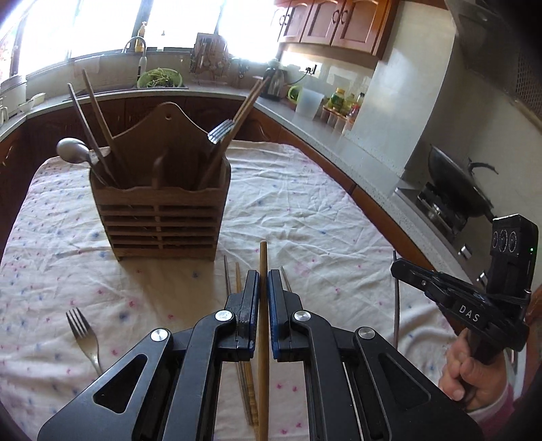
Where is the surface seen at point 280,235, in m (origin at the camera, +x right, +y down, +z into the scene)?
(0.034, 0.021, 0.352)

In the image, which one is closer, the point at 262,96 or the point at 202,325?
the point at 202,325

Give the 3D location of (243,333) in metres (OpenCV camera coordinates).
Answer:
(-0.007, 0.044, 0.075)

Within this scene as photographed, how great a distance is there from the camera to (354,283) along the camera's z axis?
1.023 ft

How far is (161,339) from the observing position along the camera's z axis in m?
0.063

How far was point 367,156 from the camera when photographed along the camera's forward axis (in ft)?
2.527

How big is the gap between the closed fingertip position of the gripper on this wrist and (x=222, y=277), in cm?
14.8

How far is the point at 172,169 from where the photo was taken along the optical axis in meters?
0.219

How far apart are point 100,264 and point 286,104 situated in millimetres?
1343

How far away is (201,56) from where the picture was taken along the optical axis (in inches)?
42.27

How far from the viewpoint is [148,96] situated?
0.866m

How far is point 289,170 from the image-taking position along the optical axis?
55.3cm

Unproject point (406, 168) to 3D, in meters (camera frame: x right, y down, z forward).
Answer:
(0.594, -0.220, 0.683)

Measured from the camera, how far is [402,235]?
0.445 metres

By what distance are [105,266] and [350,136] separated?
3.473 feet

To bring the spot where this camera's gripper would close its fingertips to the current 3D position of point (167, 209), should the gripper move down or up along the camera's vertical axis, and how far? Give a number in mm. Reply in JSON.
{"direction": "up", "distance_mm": 49}

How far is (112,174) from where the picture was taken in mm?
186

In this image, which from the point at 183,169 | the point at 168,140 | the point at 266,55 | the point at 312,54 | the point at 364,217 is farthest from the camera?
the point at 266,55

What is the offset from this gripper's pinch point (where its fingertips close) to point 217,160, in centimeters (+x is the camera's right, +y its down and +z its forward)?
(-4.8, -10.4, 9.2)

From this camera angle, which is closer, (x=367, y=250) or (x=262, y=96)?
(x=367, y=250)

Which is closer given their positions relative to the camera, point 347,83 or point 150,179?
point 150,179

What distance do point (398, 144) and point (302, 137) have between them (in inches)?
16.35

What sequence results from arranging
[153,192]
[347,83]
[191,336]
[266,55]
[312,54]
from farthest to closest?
1. [266,55]
2. [312,54]
3. [347,83]
4. [153,192]
5. [191,336]

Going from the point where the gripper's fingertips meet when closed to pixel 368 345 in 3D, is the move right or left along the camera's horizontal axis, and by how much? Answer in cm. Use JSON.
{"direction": "right", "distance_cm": 4.0}

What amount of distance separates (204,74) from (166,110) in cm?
142.6

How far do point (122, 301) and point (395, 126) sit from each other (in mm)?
1004

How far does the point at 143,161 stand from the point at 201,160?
0.071 metres
